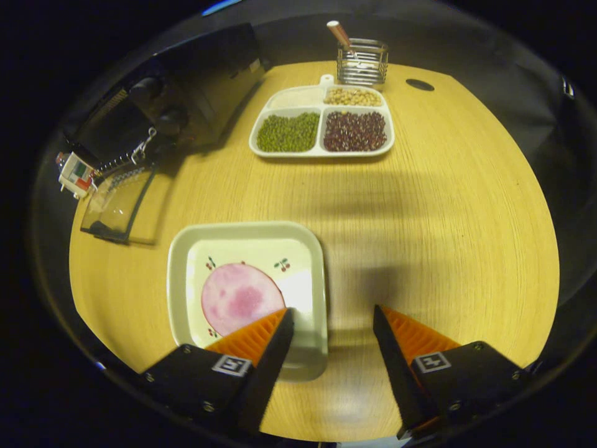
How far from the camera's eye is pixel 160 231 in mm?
208

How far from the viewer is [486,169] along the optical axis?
0.146 metres

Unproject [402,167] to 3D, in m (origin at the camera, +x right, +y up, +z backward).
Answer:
(0.100, 0.064, -0.168)

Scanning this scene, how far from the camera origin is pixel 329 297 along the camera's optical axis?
143mm

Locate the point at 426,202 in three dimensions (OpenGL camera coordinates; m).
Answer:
(0.114, 0.023, -0.152)

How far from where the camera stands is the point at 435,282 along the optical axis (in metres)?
0.127

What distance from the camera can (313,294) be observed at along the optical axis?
14.5 centimetres

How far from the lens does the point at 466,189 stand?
0.146m

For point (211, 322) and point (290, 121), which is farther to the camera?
point (290, 121)

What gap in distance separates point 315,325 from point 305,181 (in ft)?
0.468

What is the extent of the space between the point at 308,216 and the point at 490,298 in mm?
198

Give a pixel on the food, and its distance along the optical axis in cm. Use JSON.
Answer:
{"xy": [237, 298], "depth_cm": 15.0}

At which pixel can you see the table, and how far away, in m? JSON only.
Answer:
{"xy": [439, 206], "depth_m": 0.147}

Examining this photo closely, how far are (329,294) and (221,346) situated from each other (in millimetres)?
93

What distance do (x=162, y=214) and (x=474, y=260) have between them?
1.159 ft

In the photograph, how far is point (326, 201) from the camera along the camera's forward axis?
0.562ft

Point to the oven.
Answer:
[179, 106]

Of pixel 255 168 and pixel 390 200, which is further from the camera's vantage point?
pixel 255 168

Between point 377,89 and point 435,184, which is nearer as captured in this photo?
point 435,184

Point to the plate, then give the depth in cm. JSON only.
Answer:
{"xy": [308, 292], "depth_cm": 14.7}

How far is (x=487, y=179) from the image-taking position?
14.2 centimetres
